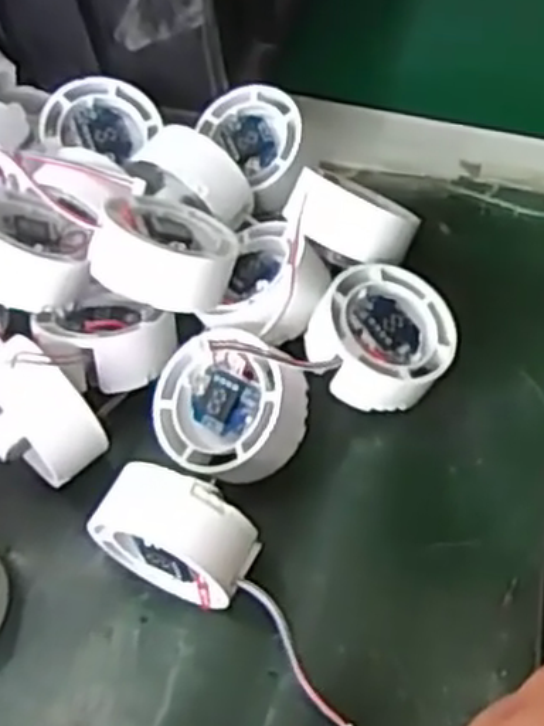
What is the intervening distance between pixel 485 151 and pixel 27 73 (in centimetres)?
22.3

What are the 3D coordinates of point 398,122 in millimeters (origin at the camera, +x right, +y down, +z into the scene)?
(63, -119, 471)

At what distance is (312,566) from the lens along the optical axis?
355mm

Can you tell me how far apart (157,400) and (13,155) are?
12.7 centimetres

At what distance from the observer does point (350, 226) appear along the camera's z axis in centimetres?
38.9

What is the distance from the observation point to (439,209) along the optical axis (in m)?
0.436

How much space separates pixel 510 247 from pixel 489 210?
0.022m

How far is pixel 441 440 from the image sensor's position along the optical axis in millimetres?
376

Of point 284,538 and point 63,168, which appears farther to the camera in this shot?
point 63,168

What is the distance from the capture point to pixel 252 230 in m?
0.415

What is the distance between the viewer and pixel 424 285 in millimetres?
381

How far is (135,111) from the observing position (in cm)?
45.1

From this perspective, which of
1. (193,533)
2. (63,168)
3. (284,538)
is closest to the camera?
(193,533)

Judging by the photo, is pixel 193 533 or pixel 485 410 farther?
pixel 485 410

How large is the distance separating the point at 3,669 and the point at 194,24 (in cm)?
27.4

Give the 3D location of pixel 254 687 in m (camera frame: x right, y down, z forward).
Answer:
(-0.005, 0.108, 0.327)

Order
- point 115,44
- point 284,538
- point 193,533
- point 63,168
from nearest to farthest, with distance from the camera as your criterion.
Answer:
point 193,533
point 284,538
point 63,168
point 115,44

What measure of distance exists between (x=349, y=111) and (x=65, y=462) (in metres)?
0.226

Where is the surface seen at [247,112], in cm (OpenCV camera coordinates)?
(-1.1, -11.4, 44.2)

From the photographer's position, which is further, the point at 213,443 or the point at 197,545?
the point at 213,443

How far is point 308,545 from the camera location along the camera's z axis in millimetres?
358

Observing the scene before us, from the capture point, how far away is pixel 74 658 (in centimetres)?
34.9

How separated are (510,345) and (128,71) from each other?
8.57 inches
